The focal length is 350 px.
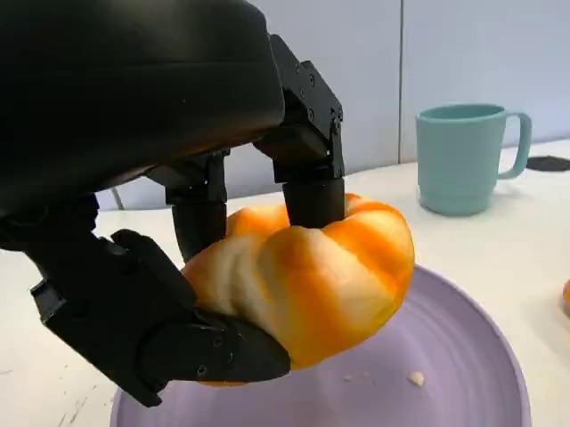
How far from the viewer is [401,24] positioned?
41.6 cm

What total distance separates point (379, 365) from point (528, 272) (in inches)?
5.78

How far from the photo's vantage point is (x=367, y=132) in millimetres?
483

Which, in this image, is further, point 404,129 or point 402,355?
point 404,129

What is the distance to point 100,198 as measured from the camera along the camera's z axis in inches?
19.44

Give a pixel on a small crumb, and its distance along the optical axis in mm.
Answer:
(416, 378), 189 mm

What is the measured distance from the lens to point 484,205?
0.351 meters

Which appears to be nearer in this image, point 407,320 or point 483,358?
point 483,358

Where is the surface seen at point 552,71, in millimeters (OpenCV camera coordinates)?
(354, -195, 468)

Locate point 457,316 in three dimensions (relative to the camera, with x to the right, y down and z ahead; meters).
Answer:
(0.100, 0.061, 0.207)

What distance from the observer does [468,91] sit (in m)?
0.468

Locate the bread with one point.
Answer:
(307,277)

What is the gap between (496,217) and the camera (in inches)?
13.45

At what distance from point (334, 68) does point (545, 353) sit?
14.37 inches

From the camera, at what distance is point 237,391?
0.639 feet

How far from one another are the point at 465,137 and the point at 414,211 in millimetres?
94

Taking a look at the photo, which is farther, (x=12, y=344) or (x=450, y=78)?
(x=450, y=78)

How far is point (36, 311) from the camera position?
0.291 m

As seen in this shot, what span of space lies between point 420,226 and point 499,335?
17.5 centimetres
